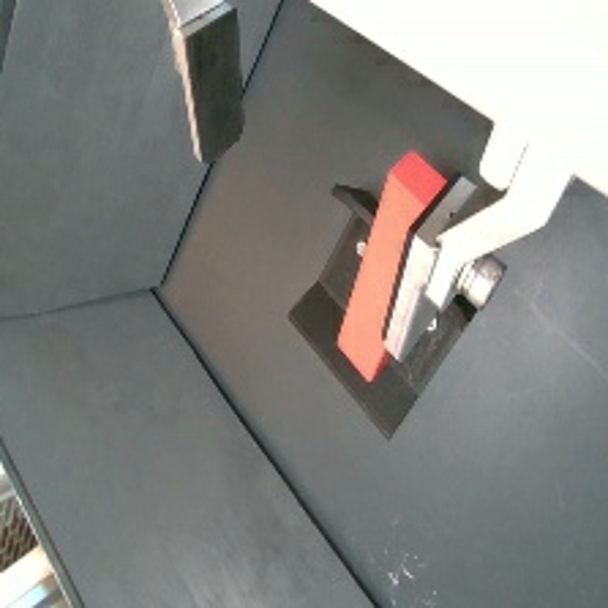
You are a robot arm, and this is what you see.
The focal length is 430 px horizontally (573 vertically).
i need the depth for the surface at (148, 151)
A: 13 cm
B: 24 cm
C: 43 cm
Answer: C
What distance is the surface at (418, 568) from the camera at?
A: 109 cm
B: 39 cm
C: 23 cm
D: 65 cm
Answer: B
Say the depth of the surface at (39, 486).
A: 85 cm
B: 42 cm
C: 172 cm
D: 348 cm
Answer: B
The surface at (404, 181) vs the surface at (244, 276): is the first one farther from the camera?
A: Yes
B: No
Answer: B
